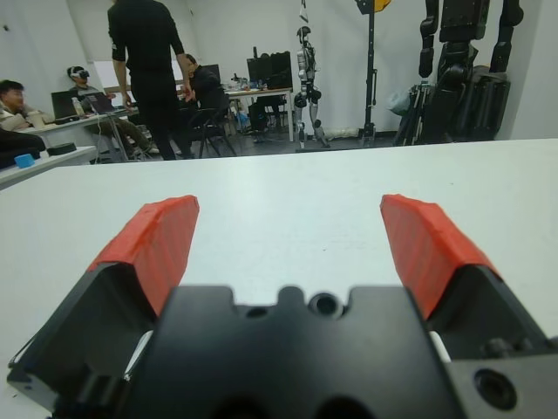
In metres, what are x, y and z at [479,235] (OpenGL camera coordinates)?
(0.221, -0.011, -0.299)

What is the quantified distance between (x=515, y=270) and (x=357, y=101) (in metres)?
3.437

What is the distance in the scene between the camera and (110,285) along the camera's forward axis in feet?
0.235

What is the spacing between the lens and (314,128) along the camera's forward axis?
3.137 metres

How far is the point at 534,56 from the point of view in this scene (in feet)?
5.691

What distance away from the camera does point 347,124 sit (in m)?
3.377

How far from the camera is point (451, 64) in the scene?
61.07 inches

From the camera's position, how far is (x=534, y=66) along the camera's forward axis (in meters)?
1.750

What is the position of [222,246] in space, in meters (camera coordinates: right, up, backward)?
(-0.081, -0.026, -0.327)

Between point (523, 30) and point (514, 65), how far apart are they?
23.2cm

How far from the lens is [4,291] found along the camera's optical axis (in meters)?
0.285

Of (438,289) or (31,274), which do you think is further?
(31,274)

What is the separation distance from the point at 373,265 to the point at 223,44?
430.2cm

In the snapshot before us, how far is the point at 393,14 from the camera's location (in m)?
2.745

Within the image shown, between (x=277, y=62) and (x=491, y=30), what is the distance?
2.152m

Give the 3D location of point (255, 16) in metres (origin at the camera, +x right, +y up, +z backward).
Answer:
(-0.418, 2.690, -3.315)

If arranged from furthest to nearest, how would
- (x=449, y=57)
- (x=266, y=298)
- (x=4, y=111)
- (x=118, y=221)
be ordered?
(x=4, y=111) > (x=449, y=57) > (x=118, y=221) > (x=266, y=298)

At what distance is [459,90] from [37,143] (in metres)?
2.237

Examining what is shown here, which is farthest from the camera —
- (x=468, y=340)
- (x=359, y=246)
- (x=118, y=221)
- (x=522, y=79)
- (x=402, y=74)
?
(x=402, y=74)

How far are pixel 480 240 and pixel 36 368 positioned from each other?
35.9 cm

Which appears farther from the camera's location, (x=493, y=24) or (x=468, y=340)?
(x=493, y=24)

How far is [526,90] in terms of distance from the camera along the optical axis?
1.853 meters
